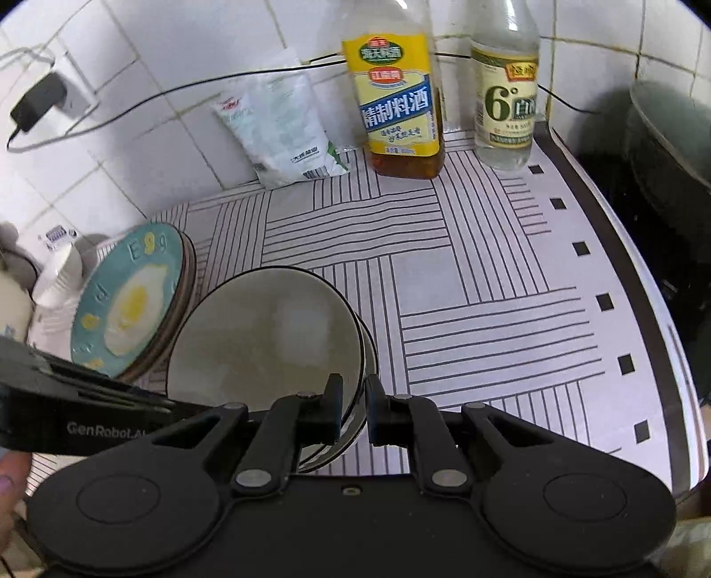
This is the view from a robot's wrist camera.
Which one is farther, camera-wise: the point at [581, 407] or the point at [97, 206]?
The point at [97, 206].
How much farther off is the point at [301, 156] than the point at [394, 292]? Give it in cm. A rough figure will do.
5 cm.
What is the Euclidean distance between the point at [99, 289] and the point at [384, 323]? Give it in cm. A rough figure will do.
35 cm.
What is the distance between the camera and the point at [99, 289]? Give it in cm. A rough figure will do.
32 cm.
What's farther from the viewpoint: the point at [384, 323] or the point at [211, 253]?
The point at [211, 253].
